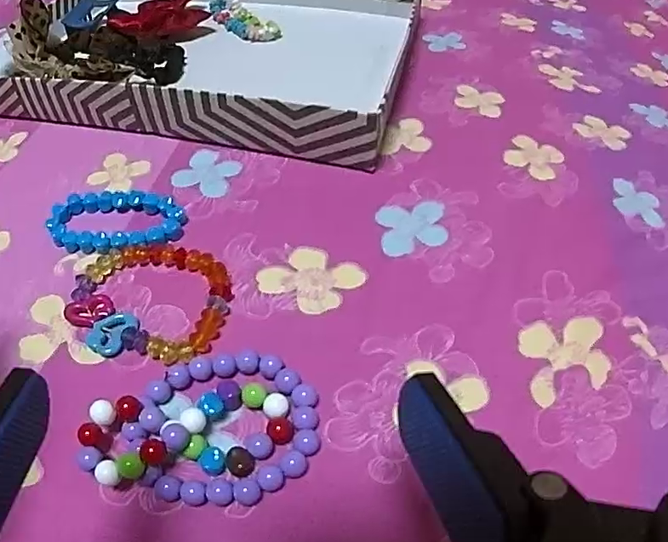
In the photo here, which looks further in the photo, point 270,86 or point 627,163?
point 270,86

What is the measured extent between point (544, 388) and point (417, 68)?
0.25 meters

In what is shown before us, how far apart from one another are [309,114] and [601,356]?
0.18m

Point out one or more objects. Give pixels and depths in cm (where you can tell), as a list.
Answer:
- striped tray (175, 111): 27.5 cm
- purple bracelet (235, 430)

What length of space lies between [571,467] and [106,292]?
209 millimetres

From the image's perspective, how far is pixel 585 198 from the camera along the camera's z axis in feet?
0.88

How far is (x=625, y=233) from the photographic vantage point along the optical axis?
0.821 ft

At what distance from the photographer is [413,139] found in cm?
29.7

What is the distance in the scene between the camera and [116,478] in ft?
0.50

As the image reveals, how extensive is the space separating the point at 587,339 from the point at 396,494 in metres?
0.11

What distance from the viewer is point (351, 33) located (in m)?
0.39

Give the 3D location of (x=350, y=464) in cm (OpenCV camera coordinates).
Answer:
(0.8, 6.7, 17.4)

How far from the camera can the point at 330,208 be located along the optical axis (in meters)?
0.26

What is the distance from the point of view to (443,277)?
0.23m

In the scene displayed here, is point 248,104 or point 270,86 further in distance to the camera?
point 270,86

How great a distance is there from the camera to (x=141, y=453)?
0.515 ft

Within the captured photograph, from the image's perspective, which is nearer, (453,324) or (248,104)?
(453,324)

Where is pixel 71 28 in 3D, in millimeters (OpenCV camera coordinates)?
(-218, -210, 371)
